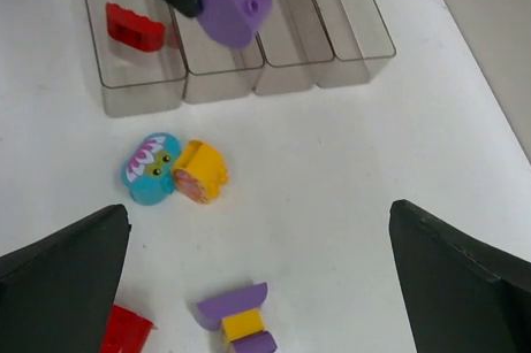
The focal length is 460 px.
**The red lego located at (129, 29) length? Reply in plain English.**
At its longest, the red lego located at (129, 29) measures roughly 6 cm.

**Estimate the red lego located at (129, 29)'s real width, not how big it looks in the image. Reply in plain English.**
A grasp on the red lego located at (129, 29) requires a jaw opening of about 3 cm.

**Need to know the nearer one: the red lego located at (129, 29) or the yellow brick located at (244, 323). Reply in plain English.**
Comparing the red lego located at (129, 29) with the yellow brick located at (244, 323), the nearer to the camera is the yellow brick.

